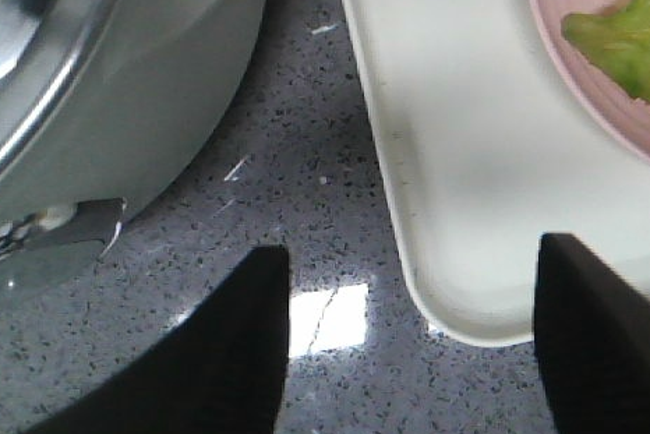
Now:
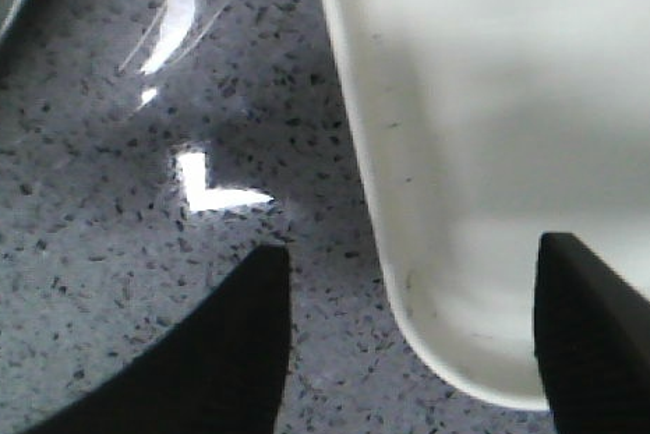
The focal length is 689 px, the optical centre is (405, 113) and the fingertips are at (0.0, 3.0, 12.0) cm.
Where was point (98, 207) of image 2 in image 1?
[235, 236]
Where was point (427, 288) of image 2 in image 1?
[426, 279]
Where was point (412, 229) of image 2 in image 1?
[417, 243]
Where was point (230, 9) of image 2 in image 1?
[315, 121]
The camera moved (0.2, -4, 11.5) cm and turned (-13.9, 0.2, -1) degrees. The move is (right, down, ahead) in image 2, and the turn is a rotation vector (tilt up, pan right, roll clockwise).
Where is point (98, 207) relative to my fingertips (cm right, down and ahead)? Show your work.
Match in image 1: (235, 236)
Lens distortion: small
Without the rotation = (235, 236) rotated by (13.9, -0.2, 1) degrees = (234, 65)
Shift in y = 65 - 207 = -142 px
Pixels from centre = 65 - 113 = -48 px
Depth = (focal length * move down - pixels from centre * move ahead) / shift = (689 * (-4) - (-48) * 11.5) / (-142) = (-2756 - (-552)) / (-142) = -2204 / (-142) = 15.5 cm
Right of the camera = (x - centre x) * depth / focal length = (98 - 405) * 15.5 / 689 = -6.9 cm
Down from the camera = (y - centre y) * depth / focal length = (207 - 113) * 15.5 / 689 = 2.1 cm
From the fingertips = (right, down, depth) - fingertips = (-6.9, 2.1, 15.5) - (0.0, 3.0, 12.0) = (-6.9, -0.9, 3.5) cm
Would closing now pinch that exact spot? no
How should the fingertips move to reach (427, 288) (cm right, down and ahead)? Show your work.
Match in image 1: (426, 279)
Lens distortion: small
Without the rotation = (426, 279) rotated by (13.9, -0.2, 1) degrees = (422, 109)
Shift in y = 109 - 288 = -179 px
Pixels from centre = 109 - 113 = -4 px
Depth = (focal length * move down - pixels from centre * move ahead) / shift = (689 * (-4) - (-4) * 11.5) / (-179) = (-2756 - (-46)) / (-179) = -2710 / (-179) = 15.1 cm
Right of the camera = (x - centre x) * depth / focal length = (427 - 405) * 15.1 / 689 = 0.5 cm
Down from the camera = (y - centre y) * depth / focal length = (288 - 113) * 15.1 / 689 = 3.8 cm
From the fingertips = (right, down, depth) - fingertips = (0.5, 3.8, 15.1) - (0.0, 3.0, 12.0) = (0.5, 0.8, 3.1) cm
Would closing now pinch that exact spot? no
